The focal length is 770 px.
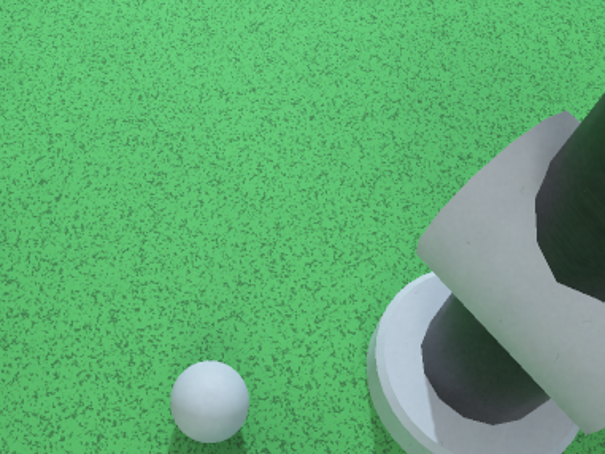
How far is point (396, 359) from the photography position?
1.431 ft

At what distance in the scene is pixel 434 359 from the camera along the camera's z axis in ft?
1.37

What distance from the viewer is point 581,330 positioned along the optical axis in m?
0.29

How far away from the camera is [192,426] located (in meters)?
0.41

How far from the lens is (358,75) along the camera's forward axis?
570 mm

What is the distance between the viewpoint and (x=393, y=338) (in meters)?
0.44

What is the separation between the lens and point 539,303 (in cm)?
30.0

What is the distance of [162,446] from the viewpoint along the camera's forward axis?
0.43 metres

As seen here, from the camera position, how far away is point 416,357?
0.44 metres
